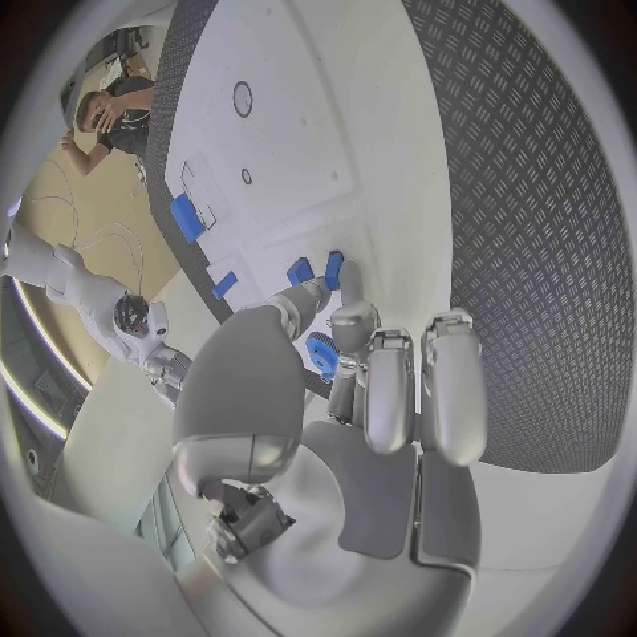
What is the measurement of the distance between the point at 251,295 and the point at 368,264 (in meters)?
0.19

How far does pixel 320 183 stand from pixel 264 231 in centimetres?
7.8

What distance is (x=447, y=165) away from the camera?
0.07 m

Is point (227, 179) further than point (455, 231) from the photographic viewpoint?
Yes

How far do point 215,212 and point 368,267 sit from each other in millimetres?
169

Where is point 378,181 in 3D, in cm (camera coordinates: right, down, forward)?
(3.2, -6.2, 8.7)

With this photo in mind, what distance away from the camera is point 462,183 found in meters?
0.07

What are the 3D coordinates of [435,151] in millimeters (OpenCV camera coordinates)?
(56, -66, 64)

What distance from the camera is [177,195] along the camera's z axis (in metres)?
0.23

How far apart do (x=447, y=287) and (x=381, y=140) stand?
0.08 m

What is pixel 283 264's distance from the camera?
0.566 ft

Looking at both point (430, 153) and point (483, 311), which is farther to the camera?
point (483, 311)

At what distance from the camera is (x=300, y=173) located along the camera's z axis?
0.10m

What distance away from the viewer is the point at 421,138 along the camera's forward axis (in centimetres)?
6.3

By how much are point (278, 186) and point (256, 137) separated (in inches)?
1.38

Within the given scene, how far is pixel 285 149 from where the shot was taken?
3.85 inches

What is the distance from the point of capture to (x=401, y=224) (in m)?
0.10

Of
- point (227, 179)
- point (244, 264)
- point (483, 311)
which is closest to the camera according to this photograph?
point (483, 311)

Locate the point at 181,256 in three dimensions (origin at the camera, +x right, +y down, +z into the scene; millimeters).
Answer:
(-436, -158, 451)

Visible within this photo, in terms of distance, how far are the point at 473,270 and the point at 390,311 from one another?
2.62 inches

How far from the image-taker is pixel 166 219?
0.37 m

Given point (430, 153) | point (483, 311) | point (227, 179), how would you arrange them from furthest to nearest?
point (227, 179), point (483, 311), point (430, 153)

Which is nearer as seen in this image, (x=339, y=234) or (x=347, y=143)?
(x=347, y=143)
